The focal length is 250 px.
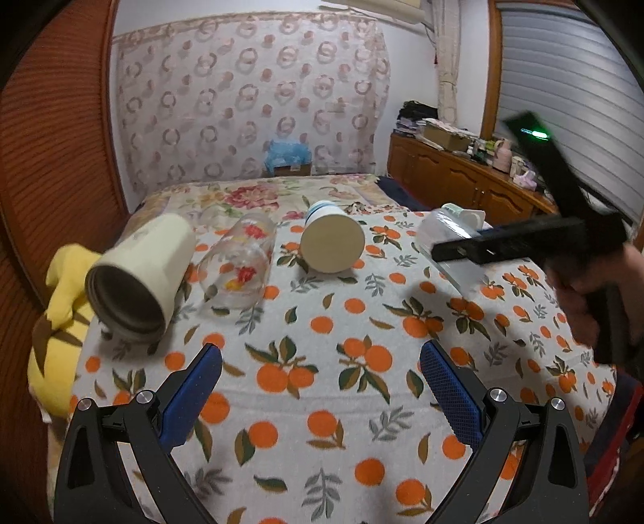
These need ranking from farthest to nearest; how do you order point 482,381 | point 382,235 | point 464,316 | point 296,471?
point 382,235 > point 464,316 > point 482,381 > point 296,471

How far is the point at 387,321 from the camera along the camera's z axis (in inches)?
9.15

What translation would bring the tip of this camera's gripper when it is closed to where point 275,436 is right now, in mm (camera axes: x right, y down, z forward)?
(-32, 78, 13)

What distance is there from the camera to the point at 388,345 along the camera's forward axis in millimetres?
211

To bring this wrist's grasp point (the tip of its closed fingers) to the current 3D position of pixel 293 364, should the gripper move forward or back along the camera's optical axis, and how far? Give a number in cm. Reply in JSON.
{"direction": "forward", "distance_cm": 6.2}

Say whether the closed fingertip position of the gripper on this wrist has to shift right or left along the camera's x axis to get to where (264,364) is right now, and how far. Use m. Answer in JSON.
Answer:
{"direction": "left", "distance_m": 0.047}

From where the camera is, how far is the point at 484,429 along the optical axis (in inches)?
2.08

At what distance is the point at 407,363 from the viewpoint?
19.6 centimetres

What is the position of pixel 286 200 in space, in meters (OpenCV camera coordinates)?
(-0.164, -0.341, 1.115)

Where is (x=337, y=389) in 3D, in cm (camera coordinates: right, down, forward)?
(1.2, 8.9, 17.6)

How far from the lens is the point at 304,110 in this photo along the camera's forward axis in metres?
1.733

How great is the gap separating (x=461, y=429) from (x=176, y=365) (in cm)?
20.9

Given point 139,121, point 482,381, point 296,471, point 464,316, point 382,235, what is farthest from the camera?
point 139,121

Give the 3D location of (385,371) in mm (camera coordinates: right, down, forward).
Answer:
(53, 81, 190)

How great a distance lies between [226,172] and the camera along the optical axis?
6.128 feet

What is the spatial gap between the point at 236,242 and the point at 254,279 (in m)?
0.057

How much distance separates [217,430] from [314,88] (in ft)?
7.221

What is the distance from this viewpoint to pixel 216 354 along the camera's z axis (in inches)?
4.11

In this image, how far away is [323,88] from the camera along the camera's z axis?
1.631 meters

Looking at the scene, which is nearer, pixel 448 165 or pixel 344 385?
pixel 344 385

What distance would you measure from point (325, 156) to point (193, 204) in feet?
4.483

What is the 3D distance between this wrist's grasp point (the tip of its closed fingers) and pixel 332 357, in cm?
7.8

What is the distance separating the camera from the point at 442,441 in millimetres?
138

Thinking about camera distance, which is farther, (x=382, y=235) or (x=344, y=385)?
(x=382, y=235)

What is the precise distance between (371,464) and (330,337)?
0.115m

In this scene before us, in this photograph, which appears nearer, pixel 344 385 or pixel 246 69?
pixel 344 385

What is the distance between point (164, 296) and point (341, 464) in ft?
0.602
